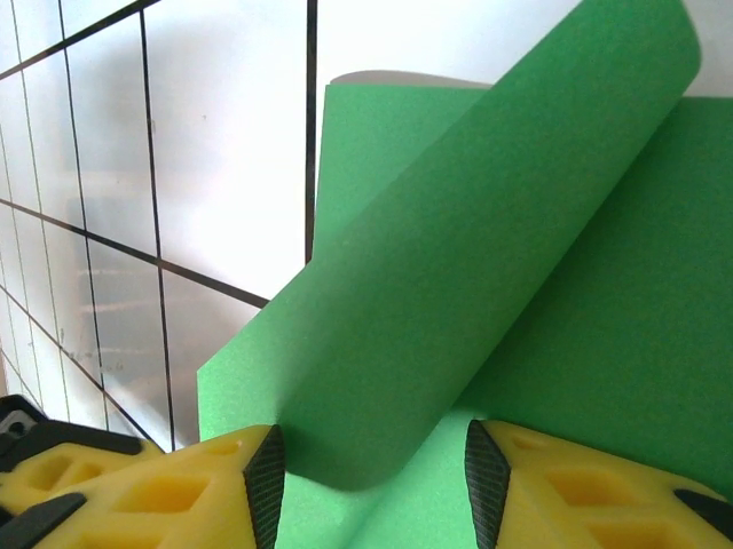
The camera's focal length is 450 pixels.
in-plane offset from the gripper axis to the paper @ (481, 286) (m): 0.02 to the right; 0.04 up
